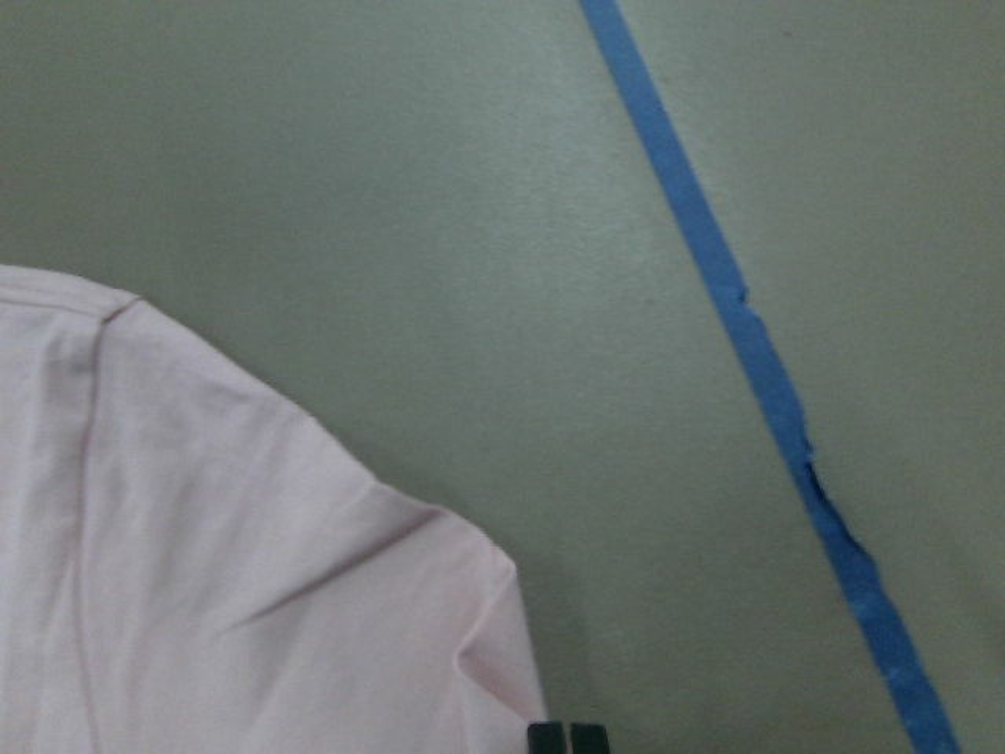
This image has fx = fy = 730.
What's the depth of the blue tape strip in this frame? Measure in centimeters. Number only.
17.4
